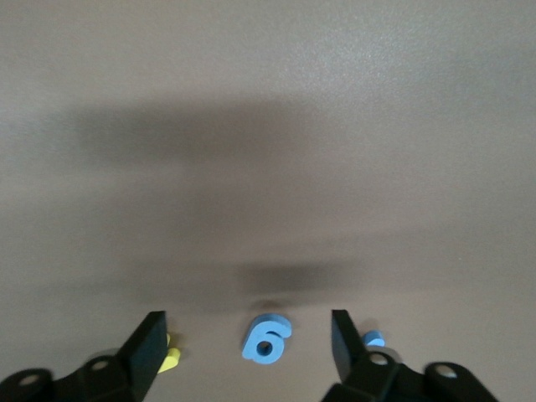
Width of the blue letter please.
~2.5 centimeters

